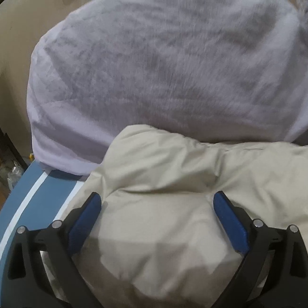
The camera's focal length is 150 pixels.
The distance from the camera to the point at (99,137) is 18cm.
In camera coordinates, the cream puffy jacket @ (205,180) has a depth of 12cm.
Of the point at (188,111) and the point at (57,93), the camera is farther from the point at (57,93).
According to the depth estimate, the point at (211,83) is 13cm from the camera.
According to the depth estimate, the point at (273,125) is 13cm from the camera.
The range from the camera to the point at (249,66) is 11cm.
